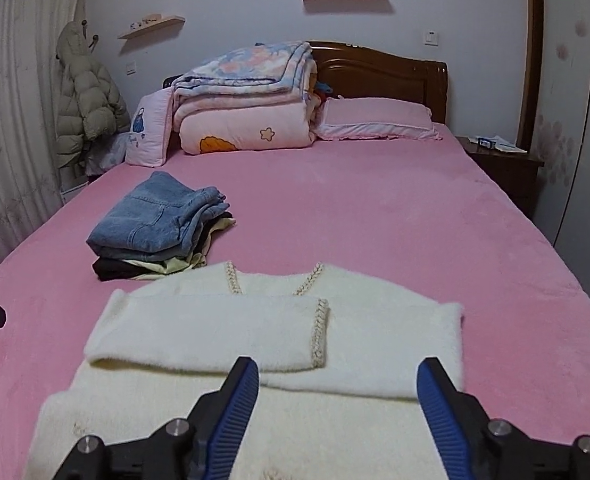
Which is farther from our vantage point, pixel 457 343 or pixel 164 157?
pixel 164 157

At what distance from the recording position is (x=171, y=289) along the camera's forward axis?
0.585 metres

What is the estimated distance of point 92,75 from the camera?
159.0 centimetres

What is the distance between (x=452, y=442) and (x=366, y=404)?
0.300 meters

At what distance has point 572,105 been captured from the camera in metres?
1.138

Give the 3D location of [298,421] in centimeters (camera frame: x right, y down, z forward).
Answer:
(-0.1, 20.0, 32.3)

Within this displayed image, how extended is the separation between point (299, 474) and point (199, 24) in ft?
7.814

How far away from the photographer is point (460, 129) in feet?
5.947

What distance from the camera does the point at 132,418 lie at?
0.322 metres

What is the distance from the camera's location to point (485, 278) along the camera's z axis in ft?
1.769

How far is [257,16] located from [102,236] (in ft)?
5.859

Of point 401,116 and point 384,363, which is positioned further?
point 401,116

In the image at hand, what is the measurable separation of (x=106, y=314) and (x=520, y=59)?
7.837 feet

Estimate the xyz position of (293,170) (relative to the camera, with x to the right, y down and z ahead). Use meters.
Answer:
(-0.007, -0.251, 1.156)

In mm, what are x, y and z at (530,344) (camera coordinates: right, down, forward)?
(352, 151, 378)

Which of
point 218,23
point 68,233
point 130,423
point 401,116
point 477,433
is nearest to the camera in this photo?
point 477,433

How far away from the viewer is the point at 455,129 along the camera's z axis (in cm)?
182.3

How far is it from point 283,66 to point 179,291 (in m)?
1.141

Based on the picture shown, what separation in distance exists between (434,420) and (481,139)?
1.897 m

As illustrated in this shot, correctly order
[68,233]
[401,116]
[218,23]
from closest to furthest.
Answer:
[68,233], [401,116], [218,23]

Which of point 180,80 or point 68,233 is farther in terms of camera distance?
point 180,80

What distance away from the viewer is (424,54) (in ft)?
5.412

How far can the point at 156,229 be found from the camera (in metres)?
0.655
